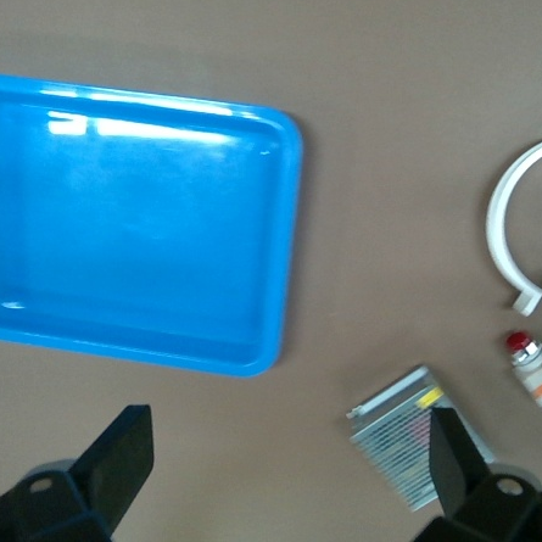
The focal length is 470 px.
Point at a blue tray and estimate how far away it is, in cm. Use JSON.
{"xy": [126, 218], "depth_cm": 48.0}
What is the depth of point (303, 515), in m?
0.548
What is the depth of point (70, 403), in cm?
53.2
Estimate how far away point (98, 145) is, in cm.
46.6
